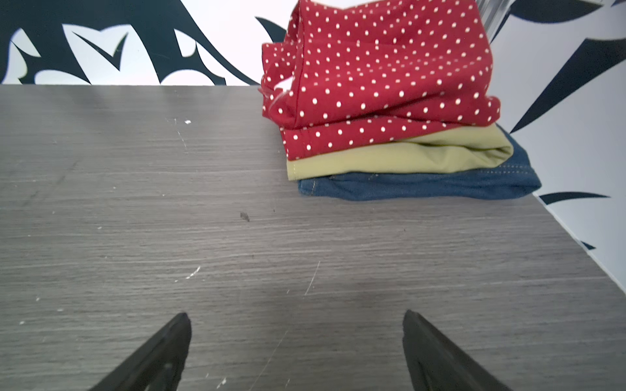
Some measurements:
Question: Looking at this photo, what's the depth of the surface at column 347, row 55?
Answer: around 20.0cm

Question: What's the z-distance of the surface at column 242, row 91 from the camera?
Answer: around 36.2cm

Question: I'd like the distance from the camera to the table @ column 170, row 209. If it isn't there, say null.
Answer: around 20.9cm

